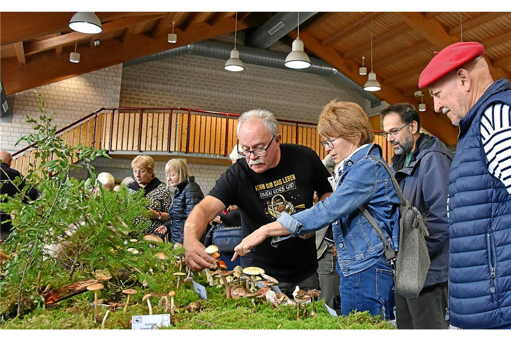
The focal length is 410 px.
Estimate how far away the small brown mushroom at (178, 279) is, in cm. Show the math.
Endpoints: (177, 272), (177, 289)
Physical size ≈ 7.5 cm
Size in pixels = 289 - 272 = 17 px
Depth = focal length * physical size / size in pixels = 410 * 7.5 / 17 = 180.9 cm
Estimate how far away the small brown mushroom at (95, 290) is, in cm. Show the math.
Endpoints: (101, 283), (94, 322)
Physical size ≈ 12.2 cm
Size in pixels = sqrt((101 - 94)^2 + (322 - 283)^2) = 40 px
Depth = focal length * physical size / size in pixels = 410 * 12.2 / 40 = 125.0 cm
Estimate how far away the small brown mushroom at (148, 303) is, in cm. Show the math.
Endpoints: (147, 293), (149, 314)
Physical size ≈ 7.3 cm
Size in pixels = sqrt((149 - 147)^2 + (314 - 293)^2) = 21 px
Depth = focal length * physical size / size in pixels = 410 * 7.3 / 21 = 142.5 cm
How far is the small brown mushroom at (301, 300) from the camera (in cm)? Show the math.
Endpoints: (296, 286), (300, 317)
Physical size ≈ 10.7 cm
Size in pixels = sqrt((300 - 296)^2 + (317 - 286)^2) = 31 px
Depth = focal length * physical size / size in pixels = 410 * 10.7 / 31 = 141.5 cm
